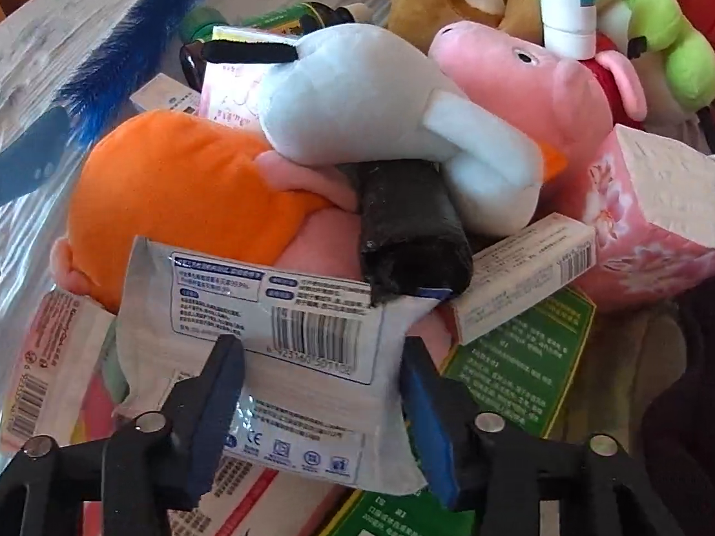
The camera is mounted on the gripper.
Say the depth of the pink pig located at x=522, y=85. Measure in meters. 0.155
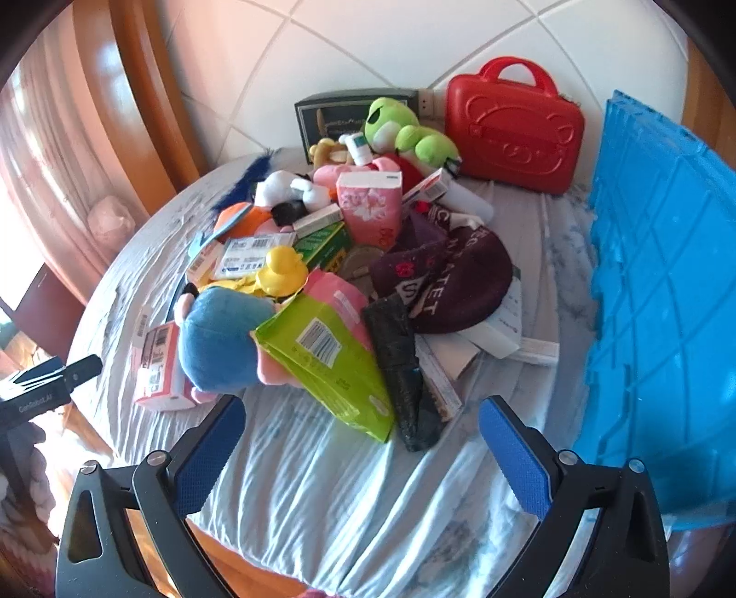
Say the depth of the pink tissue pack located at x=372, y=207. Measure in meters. 0.367
